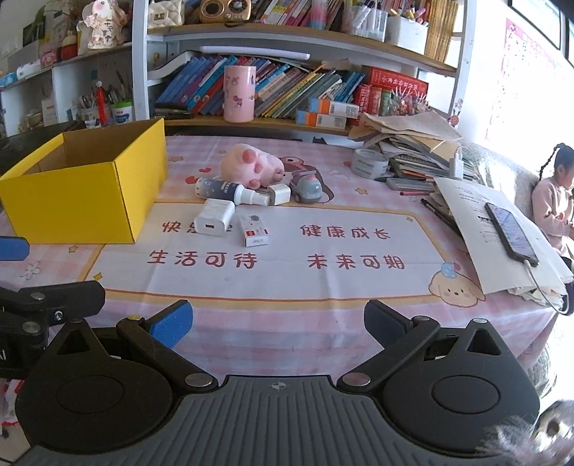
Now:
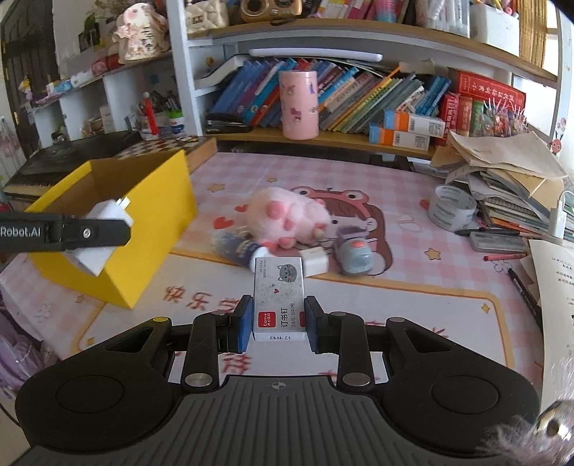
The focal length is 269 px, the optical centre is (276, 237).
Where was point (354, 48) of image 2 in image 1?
[287, 48]
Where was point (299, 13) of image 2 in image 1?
[248, 18]
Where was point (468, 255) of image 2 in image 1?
[388, 192]
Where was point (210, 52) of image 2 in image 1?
[157, 48]
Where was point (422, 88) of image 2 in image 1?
[340, 80]
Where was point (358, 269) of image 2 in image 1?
[313, 195]
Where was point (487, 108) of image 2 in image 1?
[394, 94]
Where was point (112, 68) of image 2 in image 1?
[64, 59]
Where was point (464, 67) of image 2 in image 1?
[375, 65]
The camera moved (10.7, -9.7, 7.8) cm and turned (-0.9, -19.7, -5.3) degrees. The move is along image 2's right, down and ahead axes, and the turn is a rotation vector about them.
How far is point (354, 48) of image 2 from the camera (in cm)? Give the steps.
In image 1: (287, 48)
Lens distortion: too large to triangulate
Depth ≈ 53.1 cm
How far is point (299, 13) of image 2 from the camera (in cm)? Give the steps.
In image 1: (248, 18)
Lens distortion: too large to triangulate
Depth ≈ 41.9 cm
